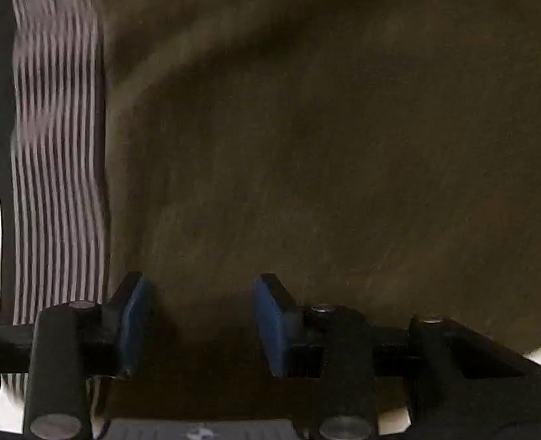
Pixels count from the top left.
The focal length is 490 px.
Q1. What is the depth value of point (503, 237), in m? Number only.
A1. 0.183

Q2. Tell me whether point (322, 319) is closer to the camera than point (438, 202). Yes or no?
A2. yes

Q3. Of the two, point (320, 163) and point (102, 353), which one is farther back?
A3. point (320, 163)

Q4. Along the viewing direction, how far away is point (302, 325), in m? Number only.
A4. 0.105

